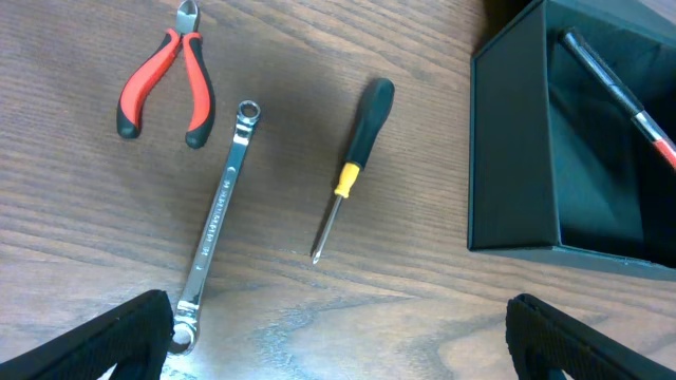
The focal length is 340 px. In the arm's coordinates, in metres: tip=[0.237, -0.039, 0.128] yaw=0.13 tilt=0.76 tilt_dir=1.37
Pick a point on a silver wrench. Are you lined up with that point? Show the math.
Silver wrench: pixel (186, 316)
Going straight down, the gripper lands at: (274, 292)
Gap right in the image: about -0.052 m
Gap up in the image: about -0.013 m
Image right, in the arm's axes = (cos(yaw), sin(yaw)) = (cos(0.13), sin(0.13)) = (0.992, 0.130)
Image up, in the arm's axes = (-sin(yaw), cos(yaw)) = (-0.130, 0.992)
Move = gap right * image right + gap up * image up = -0.052 * (0.992, 0.130) + (-0.013) * (-0.130, 0.992) = (-0.050, -0.020) m
New position = tip + move = (0.237, -0.039) + (-0.050, -0.020) = (0.187, -0.059) m
Length of the move = sqrt((-0.050)^2 + (-0.020)^2) = 0.054 m
Lined up (within 0.02 m)? 0.054 >= 0.02, so no
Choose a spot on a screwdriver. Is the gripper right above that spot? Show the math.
Screwdriver: pixel (374, 109)
Going straight down, the gripper lands at: (274, 292)
Gap right in the image: about 0.064 m
Gap up in the image: about 0.133 m
Image right, in the arm's axes = (cos(yaw), sin(yaw)) = (cos(0.13), sin(0.13)) = (0.992, 0.130)
Image up, in the arm's axes = (-sin(yaw), cos(yaw)) = (-0.130, 0.992)
Move = gap right * image right + gap up * image up = 0.064 * (0.992, 0.130) + 0.133 * (-0.130, 0.992) = (0.046, 0.140) m
New position = tip + move = (0.237, -0.039) + (0.046, 0.140) = (0.283, 0.101) m
Length of the move = sqrt(0.046^2 + 0.140^2) = 0.147 m
Lined up (within 0.02 m)? 0.147 >= 0.02, so no
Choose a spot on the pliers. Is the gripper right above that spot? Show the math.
Pliers: pixel (144, 79)
Going straight down, the gripper lands at: (274, 292)
Gap right in the image: about -0.094 m
Gap up in the image: about 0.133 m
Image right, in the arm's axes = (cos(yaw), sin(yaw)) = (cos(0.13), sin(0.13)) = (0.992, 0.130)
Image up, in the arm's axes = (-sin(yaw), cos(yaw)) = (-0.130, 0.992)
Move = gap right * image right + gap up * image up = -0.094 * (0.992, 0.130) + 0.133 * (-0.130, 0.992) = (-0.111, 0.120) m
New position = tip + move = (0.237, -0.039) + (-0.111, 0.120) = (0.126, 0.081) m
Length of the move = sqrt((-0.111)^2 + 0.120^2) = 0.163 m
Lined up (within 0.02 m)? 0.163 >= 0.02, so no
